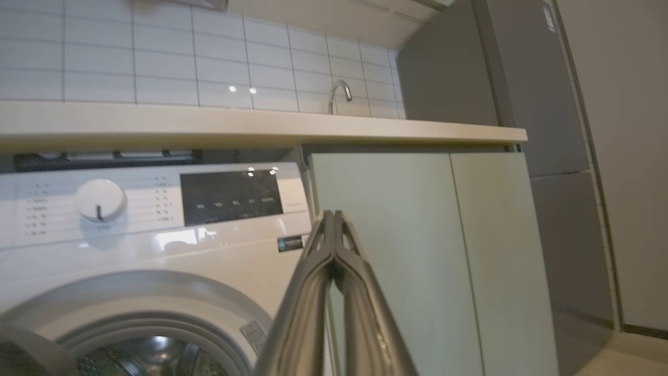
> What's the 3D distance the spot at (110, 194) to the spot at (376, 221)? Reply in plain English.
The spot at (110, 194) and the spot at (376, 221) sit about 40.8 centimeters from each other.
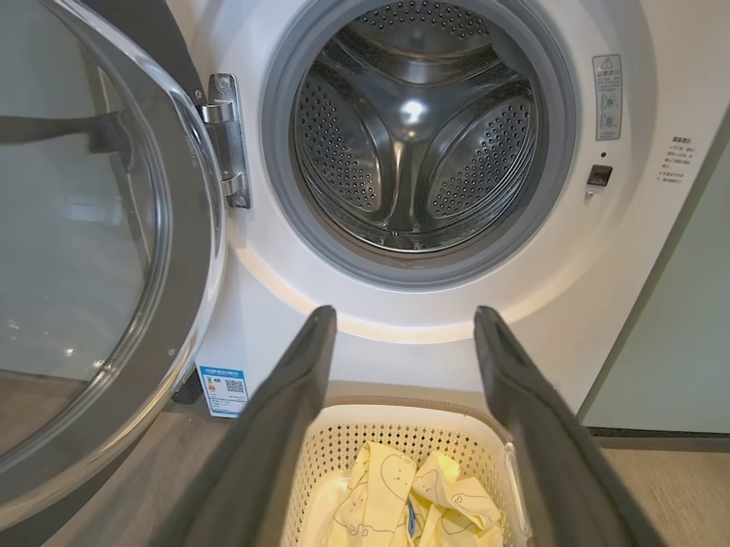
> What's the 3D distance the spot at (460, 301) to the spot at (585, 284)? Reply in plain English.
The spot at (460, 301) and the spot at (585, 284) sit about 15.3 centimeters from each other.
